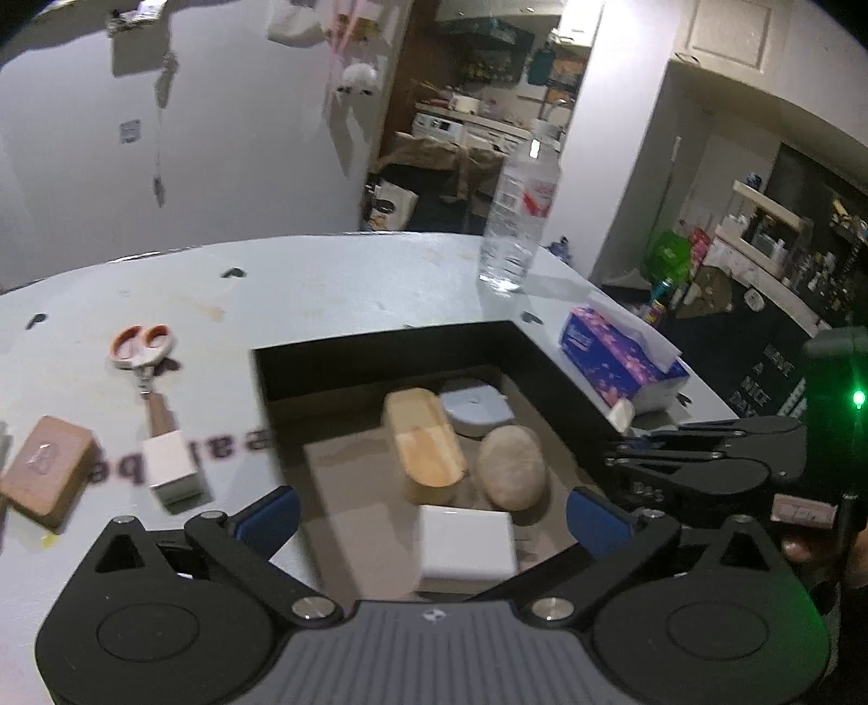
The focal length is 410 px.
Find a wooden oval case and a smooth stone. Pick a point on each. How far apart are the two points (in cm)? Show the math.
Wooden oval case: at (426, 450), depth ≈ 25.2 cm
Smooth stone: at (511, 467), depth ≈ 24.9 cm
Gap across the image ≈ 5.5 cm
Depth gap = 25.2 - 24.9 = 0.3 cm
Total distance = sqrt(gap across the image^2 + depth gap^2) = sqrt(5.5^2 + 0.3^2) = 5.5 cm
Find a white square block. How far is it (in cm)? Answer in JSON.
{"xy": [467, 543], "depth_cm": 20.4}
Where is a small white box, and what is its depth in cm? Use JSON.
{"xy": [172, 470], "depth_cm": 20.1}
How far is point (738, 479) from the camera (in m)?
0.13
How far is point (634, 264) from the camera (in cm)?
169.1
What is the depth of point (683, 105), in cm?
114.0
